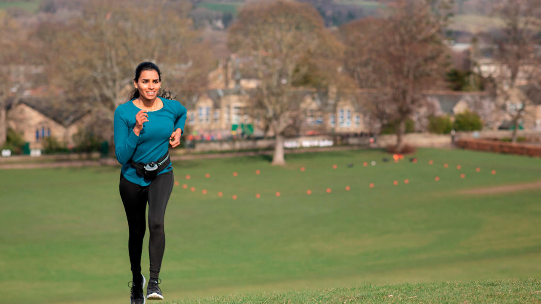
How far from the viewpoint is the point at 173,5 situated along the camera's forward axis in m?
54.8

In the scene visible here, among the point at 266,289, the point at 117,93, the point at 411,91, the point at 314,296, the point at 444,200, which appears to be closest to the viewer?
the point at 314,296

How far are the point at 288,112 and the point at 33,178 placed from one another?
1923 cm

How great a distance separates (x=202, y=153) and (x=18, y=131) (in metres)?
15.7

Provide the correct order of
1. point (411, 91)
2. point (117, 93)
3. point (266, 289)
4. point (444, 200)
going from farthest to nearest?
point (411, 91) > point (117, 93) > point (444, 200) > point (266, 289)

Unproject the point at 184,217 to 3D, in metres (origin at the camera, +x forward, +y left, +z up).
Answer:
(27.37, 4.02, -3.08)

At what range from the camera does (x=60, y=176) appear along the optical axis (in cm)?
4048

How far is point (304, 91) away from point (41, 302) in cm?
3979

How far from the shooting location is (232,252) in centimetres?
2110

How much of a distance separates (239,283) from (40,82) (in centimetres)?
4135

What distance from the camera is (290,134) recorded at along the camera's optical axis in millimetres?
54290

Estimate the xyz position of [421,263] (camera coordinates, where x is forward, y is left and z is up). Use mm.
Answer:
(19049, -4924, -3643)

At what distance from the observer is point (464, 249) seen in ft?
69.3

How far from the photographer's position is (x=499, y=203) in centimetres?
3036

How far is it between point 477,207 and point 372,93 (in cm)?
2748

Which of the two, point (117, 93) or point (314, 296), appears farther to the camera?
point (117, 93)

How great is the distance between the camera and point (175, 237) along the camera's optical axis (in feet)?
76.9

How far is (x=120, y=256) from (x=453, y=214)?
15.7 metres

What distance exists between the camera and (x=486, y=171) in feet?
142

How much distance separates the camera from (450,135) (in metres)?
61.7

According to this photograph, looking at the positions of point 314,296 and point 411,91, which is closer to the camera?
point 314,296

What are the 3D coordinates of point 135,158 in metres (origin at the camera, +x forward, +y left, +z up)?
(6.73, 1.55, -0.08)

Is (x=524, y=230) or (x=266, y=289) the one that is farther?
(x=524, y=230)
